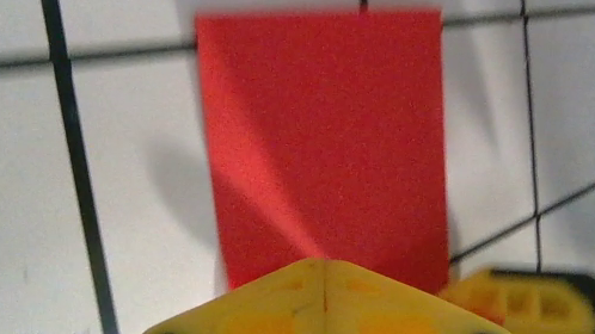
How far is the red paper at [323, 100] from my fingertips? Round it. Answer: Approximately 0.08 m.
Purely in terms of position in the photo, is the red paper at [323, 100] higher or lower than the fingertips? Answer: Higher.
